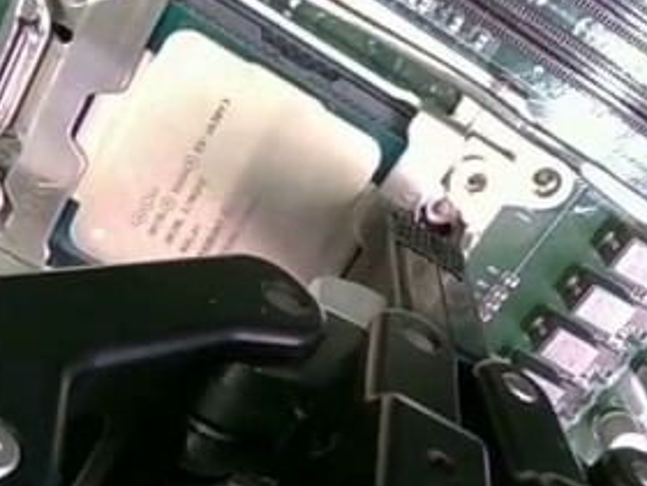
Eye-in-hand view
(1) What depth would a depth sensor at the camera report for the cpu @ (199, 167)? (in meters) Reply in plain English.
Solution: The distance between the lens and the cpu @ (199, 167) is 0.150 m.
(2) Could you tell me how far apart the cpu @ (199, 167) and pixel (400, 274) really are? (in meters) Reply in plain English.
Solution: Measured in 3D, the distance from the cpu @ (199, 167) to pixel (400, 274) is 0.038 m.
(3) distance from camera to pixel (400, 274)? (in meters) Reply in plain English.
Solution: The camera's distance to pixel (400, 274) comes out to 0.137 m.
(4) How far does pixel (56, 352) lie from the point of view of this shot? (in meters) Reply in plain English.
Solution: The z-distance from the camera to pixel (56, 352) is 0.086 m.
(5) Distance of pixel (641, 429) from the lens? (in meters) Reply in plain English.
Solution: Pixel (641, 429) has a depth from the camera of 0.175 m.
